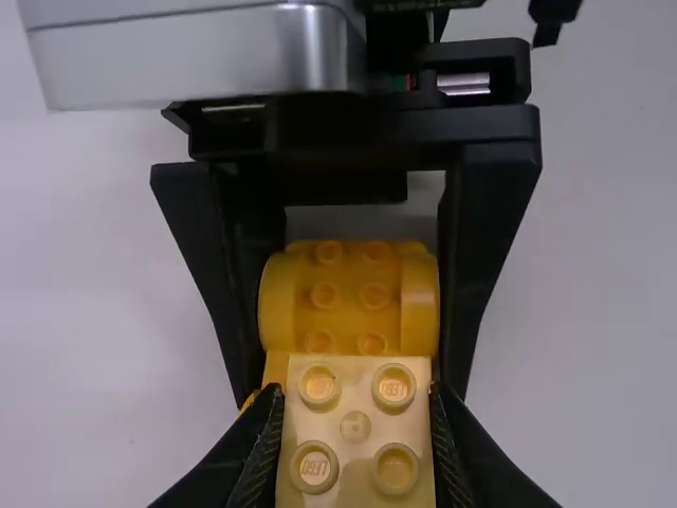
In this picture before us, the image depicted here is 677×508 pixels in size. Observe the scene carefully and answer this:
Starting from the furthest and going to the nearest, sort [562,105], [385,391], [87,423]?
[562,105] > [87,423] > [385,391]

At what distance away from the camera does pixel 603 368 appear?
0.140 m

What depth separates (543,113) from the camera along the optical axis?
20.2 cm

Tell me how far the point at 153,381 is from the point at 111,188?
101 millimetres

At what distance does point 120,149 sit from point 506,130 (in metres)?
0.193

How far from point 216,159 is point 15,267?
0.131m

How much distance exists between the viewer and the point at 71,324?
6.38 inches

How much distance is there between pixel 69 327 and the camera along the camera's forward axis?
0.161 metres

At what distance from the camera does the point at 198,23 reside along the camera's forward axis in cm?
5.4

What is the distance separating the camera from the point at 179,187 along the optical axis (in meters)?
0.111

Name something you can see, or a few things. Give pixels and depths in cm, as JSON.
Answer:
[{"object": "small block", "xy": [354, 429], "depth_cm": 8.5}]

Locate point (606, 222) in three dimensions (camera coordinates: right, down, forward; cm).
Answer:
(10.7, -1.5, 16.9)

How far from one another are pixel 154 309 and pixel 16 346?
0.179 feet

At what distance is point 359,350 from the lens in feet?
0.333

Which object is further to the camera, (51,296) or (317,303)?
(51,296)

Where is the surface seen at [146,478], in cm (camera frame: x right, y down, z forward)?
(-6.5, 7.1, 13.2)

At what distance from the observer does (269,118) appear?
0.108 metres

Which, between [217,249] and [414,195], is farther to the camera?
[414,195]
